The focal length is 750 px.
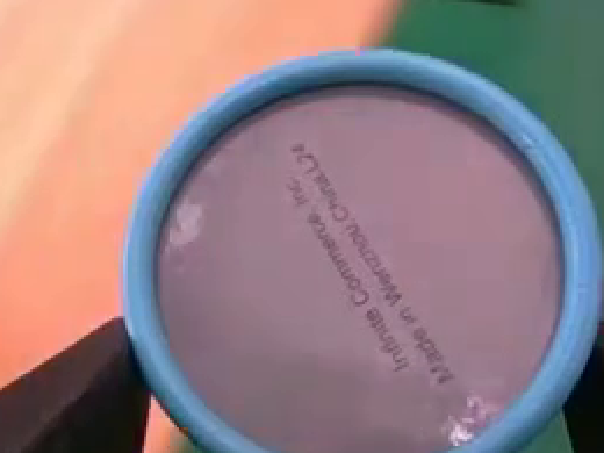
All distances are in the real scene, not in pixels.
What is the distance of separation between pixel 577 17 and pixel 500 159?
36.0cm

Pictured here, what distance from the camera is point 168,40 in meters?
0.287

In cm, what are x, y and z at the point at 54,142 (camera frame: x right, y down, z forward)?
(-9.2, -3.1, 27.9)

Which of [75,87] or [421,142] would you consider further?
[75,87]

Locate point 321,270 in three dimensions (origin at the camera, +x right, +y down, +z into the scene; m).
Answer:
(0.003, 0.006, 0.099)

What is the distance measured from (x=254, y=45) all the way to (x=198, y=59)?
22 mm

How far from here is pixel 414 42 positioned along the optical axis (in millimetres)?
440

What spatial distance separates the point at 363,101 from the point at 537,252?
0.032m

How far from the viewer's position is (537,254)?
3.78 inches

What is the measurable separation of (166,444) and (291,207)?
0.129 meters

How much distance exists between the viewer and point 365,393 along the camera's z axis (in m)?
0.093

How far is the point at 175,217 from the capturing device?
0.341ft

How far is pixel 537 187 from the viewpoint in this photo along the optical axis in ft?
0.325

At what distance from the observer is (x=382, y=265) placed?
9.8cm

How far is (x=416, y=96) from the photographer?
10.6 centimetres

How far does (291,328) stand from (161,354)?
1.7 centimetres

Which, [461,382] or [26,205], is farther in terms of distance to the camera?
[26,205]

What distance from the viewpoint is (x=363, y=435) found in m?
0.091

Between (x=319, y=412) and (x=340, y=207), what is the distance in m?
0.027

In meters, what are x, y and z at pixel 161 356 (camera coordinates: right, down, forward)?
(-0.018, 0.016, 0.095)

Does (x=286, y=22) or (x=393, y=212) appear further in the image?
(x=286, y=22)
